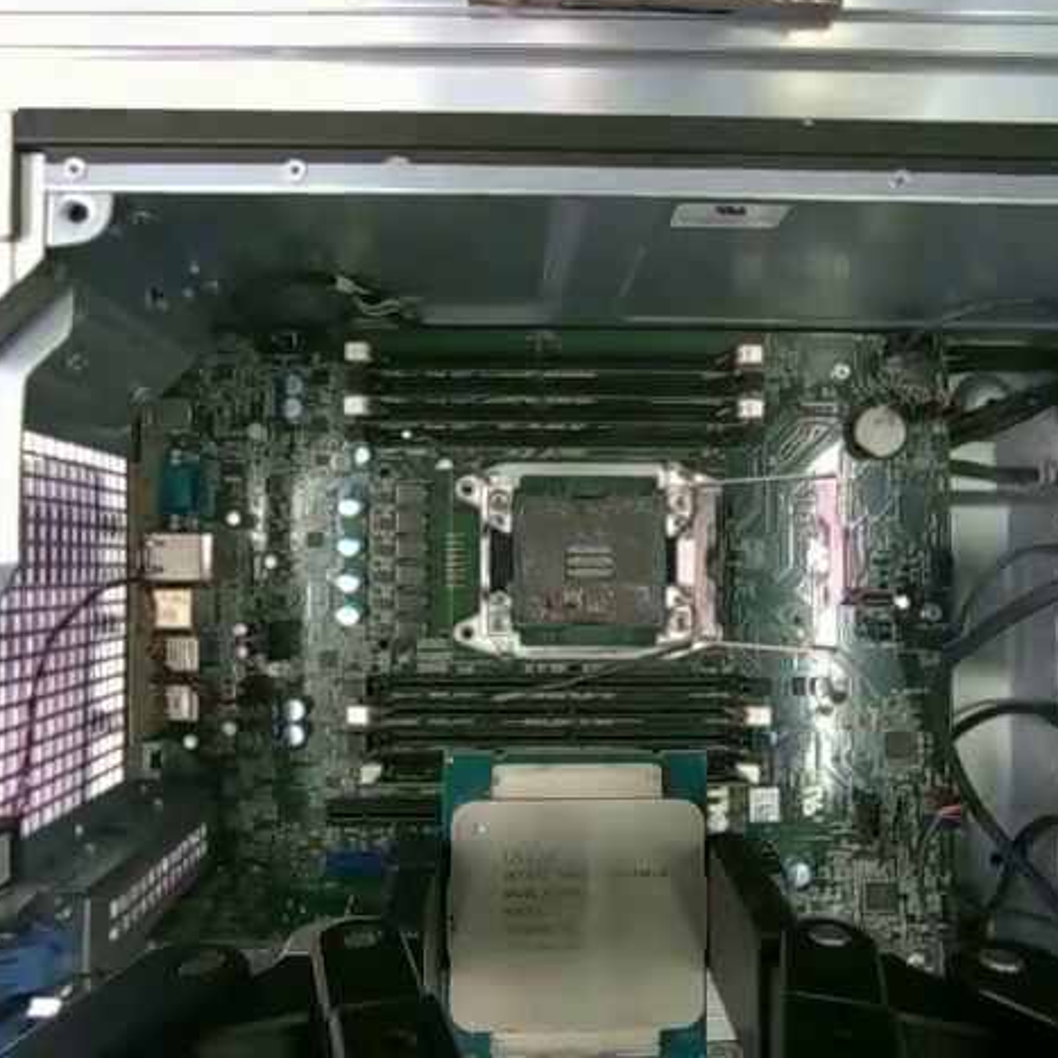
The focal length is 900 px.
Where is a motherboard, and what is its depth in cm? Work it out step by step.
Position in the image: (451, 538)
Edges: (138, 632), (931, 649)
Size in the image = √((931 - 138)² + (649 - 632)²) = 793 px
Real size ≈ 30.0 cm
Distance = focal length × real size / size in the image = 900 × 30.0 / 793 = 34.0 cm
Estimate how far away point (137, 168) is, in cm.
20.2
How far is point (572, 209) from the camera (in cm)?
22.8
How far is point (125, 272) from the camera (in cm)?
24.1
